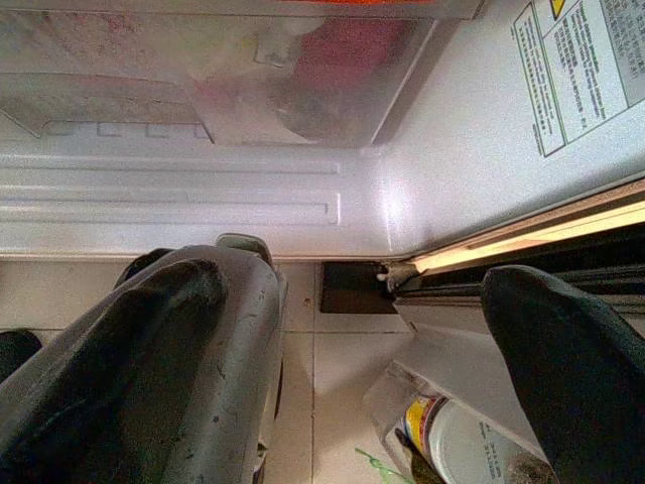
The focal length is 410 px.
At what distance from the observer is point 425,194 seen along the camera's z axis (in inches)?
13.27

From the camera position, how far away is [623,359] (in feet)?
0.201

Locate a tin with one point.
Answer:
(454, 444)

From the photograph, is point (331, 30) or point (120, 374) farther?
point (331, 30)

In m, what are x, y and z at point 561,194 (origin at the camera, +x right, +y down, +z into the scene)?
(0.100, -0.018, 0.170)

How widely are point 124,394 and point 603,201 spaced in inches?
6.51

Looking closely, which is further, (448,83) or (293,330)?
(293,330)

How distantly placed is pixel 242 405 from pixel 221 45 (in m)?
0.240

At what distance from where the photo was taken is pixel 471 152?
9.82 inches

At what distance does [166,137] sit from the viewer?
411mm

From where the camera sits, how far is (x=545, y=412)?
7.9 cm

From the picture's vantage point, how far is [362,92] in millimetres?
323

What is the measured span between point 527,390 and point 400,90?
0.903 feet

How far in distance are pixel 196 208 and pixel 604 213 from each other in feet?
1.147

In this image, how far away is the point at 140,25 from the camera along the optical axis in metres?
0.247

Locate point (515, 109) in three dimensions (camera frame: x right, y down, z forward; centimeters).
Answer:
(9.3, -6.2, 19.6)

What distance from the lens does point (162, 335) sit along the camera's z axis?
0.071 m

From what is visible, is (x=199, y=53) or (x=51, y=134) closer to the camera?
(x=199, y=53)
